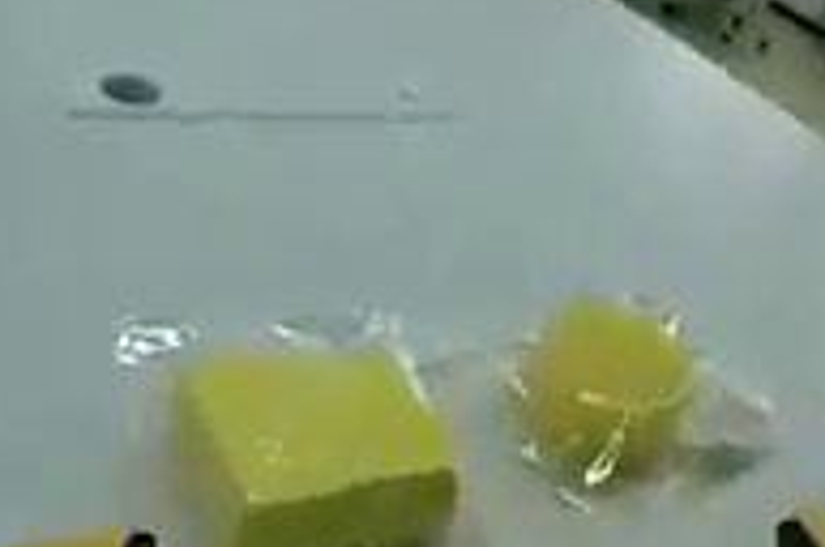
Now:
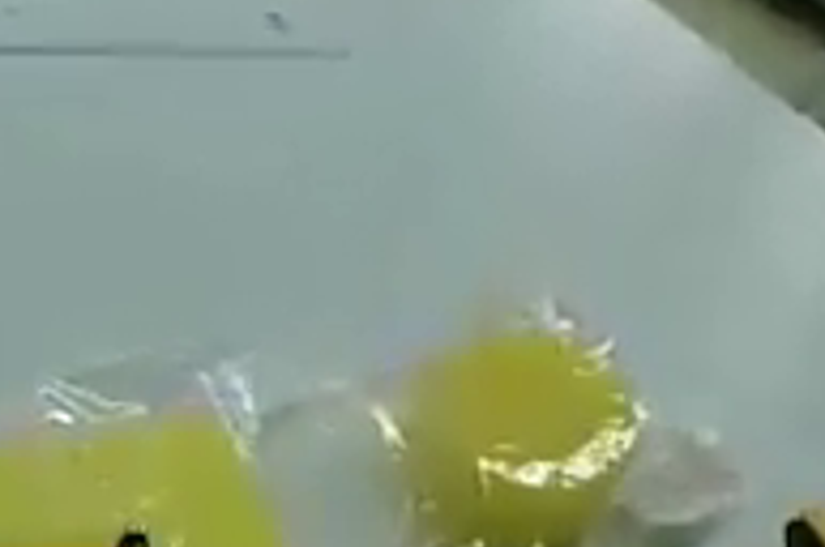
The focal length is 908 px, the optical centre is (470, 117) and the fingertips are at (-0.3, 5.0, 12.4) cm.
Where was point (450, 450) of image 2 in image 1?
[555, 395]
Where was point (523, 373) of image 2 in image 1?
[609, 341]
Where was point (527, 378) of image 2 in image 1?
[612, 344]
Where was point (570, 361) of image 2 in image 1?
[645, 334]
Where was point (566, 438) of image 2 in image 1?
[641, 389]
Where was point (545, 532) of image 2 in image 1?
[625, 450]
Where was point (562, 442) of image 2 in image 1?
[638, 392]
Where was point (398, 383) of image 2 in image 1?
[518, 347]
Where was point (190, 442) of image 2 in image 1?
[374, 368]
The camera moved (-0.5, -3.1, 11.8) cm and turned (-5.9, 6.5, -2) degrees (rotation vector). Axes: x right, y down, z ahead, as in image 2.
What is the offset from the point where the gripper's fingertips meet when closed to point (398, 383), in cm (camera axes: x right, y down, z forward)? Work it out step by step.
In image 1: (518, 347)
Lens distortion: small
Without the rotation = (518, 347) rotated by (5.9, -6.5, 2) degrees = (409, 249)
Shift in y = 249 − 383 = -134 px
Pixels from centre = 249 − 117 = 132 px
Depth = (focal length × move down − pixels from centre × move ahead) ÷ shift = (908 × (-3.1) − 132 × 11.8) ÷ (-134) = (-2814.8 − 1557.6) ÷ (-134) = -4372.4 ÷ (-134) = 32.6 cm
Right of the camera ≈ -2.7 cm
Down from the camera ≈ 9.9 cm
Offset = (right, down, depth) − fingertips = (-2.7, 9.9, 32.6) − (-0.3, 5.0, 12.4) = (-2.4, 4.9, 20.2) cm
Between the fingers? no
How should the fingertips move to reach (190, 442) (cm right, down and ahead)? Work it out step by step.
In image 1: (374, 368)
Lens distortion: too large to triangulate
Depth ≈ 22.7 cm
Right of the camera ≈ -7.6 cm
Down from the camera ≈ 8.8 cm
Offset = (right, down, depth) − fingertips = (-7.6, 8.8, 22.7) − (-0.3, 5.0, 12.4) = (-7.3, 3.8, 10.3) cm
Between the fingers? no
